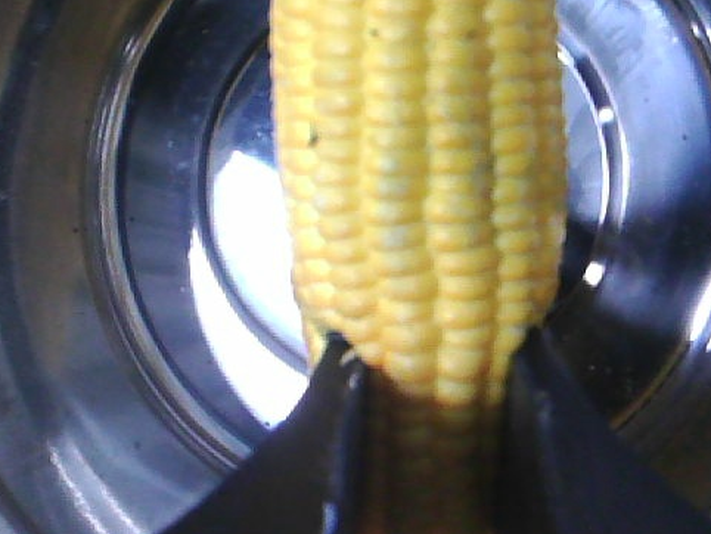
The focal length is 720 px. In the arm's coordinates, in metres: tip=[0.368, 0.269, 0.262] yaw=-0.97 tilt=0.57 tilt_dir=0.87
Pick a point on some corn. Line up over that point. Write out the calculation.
Corn: pixel (421, 109)
Where the gripper would land: (424, 379)
Error right in the image ~ 0.007 m
Error up in the image ~ 0.035 m
Image right, in the arm's axes = (cos(yaw), sin(yaw)) = (cos(-0.97), sin(-0.97)) = (0.565, -0.825)
Image up, in the arm's axes = (-sin(yaw), cos(yaw)) = (0.825, 0.565)
Move = error right * image right + error up * image up = 0.007 * (0.565, -0.825) + 0.035 * (0.825, 0.565) = (0.033, 0.014) m
Target = tip + move = (0.368, 0.269) + (0.033, 0.014) = (0.401, 0.283) m
Distance to move = sqrt(0.033**2 + 0.014**2) = 0.036 m
Already lined up (within 0.02 m)? 0.036 >= 0.02, so no
